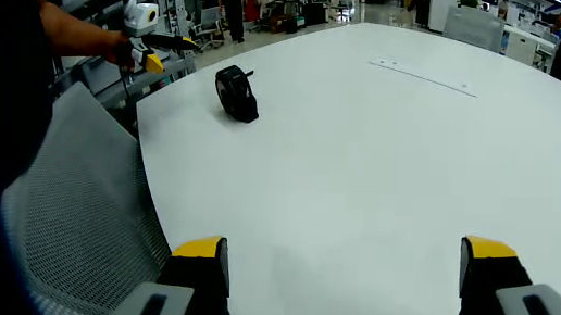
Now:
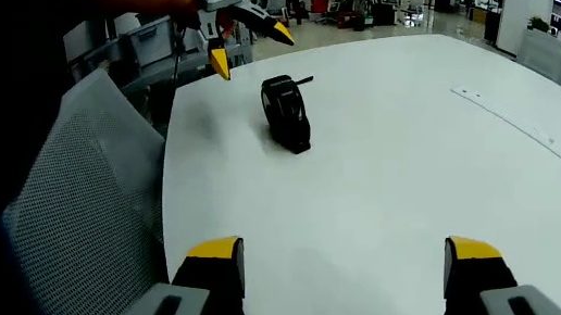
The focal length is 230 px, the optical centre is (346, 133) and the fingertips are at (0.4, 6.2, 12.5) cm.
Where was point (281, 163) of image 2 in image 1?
[240, 143]
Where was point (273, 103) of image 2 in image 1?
[227, 87]
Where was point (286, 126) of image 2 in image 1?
[237, 103]
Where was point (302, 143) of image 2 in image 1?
[250, 113]
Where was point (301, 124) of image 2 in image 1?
[249, 99]
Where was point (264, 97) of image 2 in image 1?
[219, 84]
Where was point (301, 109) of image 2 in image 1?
[248, 89]
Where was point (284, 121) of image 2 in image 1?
[236, 99]
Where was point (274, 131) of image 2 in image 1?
[229, 111]
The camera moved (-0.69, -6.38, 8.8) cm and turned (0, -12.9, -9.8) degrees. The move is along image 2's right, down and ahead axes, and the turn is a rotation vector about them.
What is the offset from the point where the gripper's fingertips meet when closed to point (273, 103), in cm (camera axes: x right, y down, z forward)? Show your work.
Same point in image 1: (227, 87)
Lens distortion: too large to triangulate
Estimated depth ≈ 29.5 cm
Right of the camera ≈ -9.7 cm
Down from the camera ≈ -3.9 cm
Offset = (right, down, depth) - fingertips = (-9.7, -3.9, 29.5) - (0.4, 6.2, 12.5) = (-10.1, -10.1, 17.0) cm
If I closed now, would that point be between the fingertips? no
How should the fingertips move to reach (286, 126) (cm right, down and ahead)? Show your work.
Same point in image 1: (237, 103)
Lens distortion: too large to triangulate
Estimated depth ≈ 29.5 cm
Right of the camera = (x - centre x) · depth / focal length = (286 - 346) · 29.5 / 230 = -7.7 cm
Down from the camera = (y - centre y) · depth / focal length = (126 - 133) · 29.5 / 230 = -0.9 cm
Offset = (right, down, depth) - fingertips = (-7.7, -0.9, 29.5) - (0.4, 6.2, 12.5) = (-8.1, -7.1, 17.0) cm
If I closed now, would that point be between the fingertips? no
